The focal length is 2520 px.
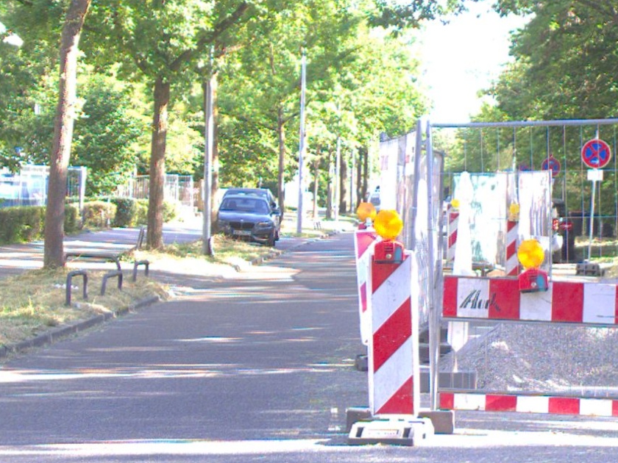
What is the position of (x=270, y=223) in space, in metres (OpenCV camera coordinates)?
(-1.06, -0.24, 68.89)

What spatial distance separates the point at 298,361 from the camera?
938 inches

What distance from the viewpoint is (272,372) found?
22.1 metres

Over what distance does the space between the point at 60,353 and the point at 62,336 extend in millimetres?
1190

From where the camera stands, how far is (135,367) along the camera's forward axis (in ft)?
75.8

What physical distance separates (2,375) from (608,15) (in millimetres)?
47728

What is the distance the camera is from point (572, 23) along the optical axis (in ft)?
211

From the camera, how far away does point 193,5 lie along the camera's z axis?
155ft

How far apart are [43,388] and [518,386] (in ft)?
13.5

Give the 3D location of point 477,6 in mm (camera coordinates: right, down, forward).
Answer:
(3414, -4527, 50908)

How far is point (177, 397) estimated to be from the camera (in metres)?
19.7

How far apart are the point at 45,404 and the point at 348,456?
464cm

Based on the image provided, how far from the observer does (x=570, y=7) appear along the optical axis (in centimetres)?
6136

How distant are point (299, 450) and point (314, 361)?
27.8ft

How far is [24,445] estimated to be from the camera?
16.1 metres

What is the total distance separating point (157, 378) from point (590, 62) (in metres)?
47.6

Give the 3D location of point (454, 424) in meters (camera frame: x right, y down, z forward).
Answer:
(0.93, 1.23, 16.08)

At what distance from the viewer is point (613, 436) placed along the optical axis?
16360 millimetres
